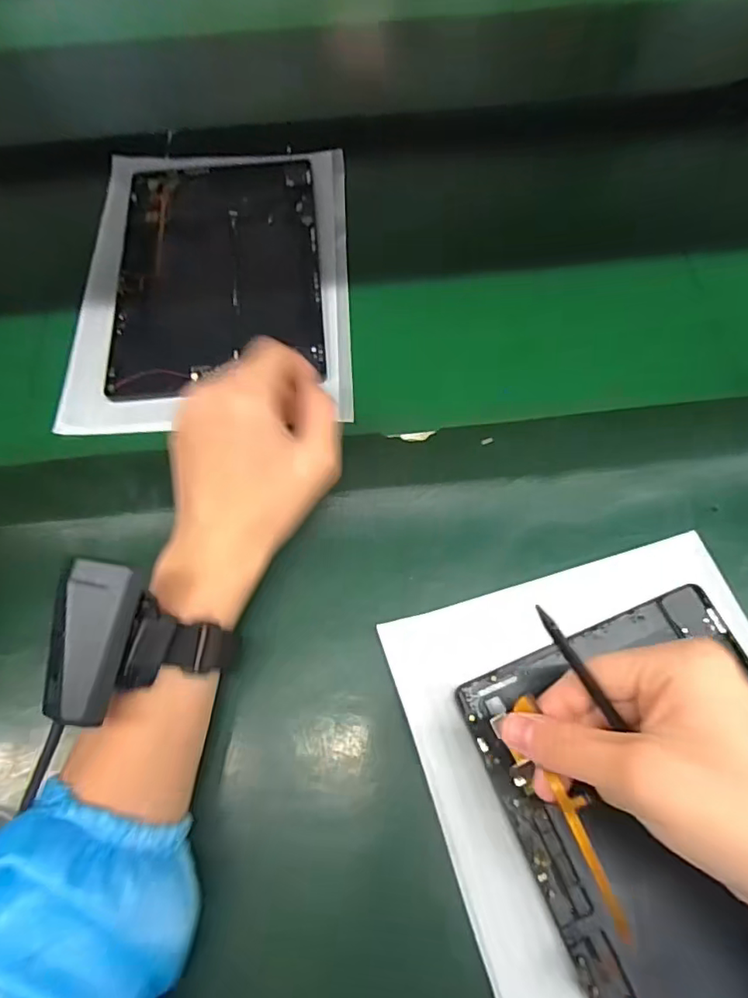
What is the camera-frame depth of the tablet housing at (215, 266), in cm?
43.6
